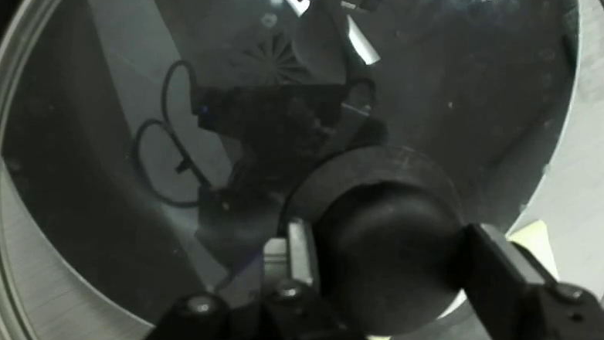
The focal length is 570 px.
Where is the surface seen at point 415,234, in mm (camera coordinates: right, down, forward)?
(30, 17, 152)

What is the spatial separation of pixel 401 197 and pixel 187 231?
8.7 centimetres

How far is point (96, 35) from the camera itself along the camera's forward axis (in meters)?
0.183

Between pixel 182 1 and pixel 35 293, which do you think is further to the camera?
pixel 35 293

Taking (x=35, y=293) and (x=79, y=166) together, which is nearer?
(x=79, y=166)

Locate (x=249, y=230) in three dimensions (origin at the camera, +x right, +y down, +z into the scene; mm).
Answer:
(-19, 22, 207)

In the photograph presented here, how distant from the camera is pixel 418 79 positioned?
0.204 m

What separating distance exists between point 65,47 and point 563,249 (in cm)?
37.2

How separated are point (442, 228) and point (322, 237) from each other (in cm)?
3.2

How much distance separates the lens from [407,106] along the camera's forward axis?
8.08 inches

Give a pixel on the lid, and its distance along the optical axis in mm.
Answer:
(268,56), 193 mm

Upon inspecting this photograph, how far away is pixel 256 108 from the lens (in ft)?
0.648

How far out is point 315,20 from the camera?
0.193 meters

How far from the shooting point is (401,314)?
15.7 cm

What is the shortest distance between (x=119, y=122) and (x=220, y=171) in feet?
0.125

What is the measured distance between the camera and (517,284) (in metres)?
0.134

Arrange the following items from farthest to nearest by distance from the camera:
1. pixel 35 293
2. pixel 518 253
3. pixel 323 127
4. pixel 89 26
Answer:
pixel 35 293 > pixel 323 127 > pixel 89 26 > pixel 518 253

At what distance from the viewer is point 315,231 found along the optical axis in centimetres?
15.7
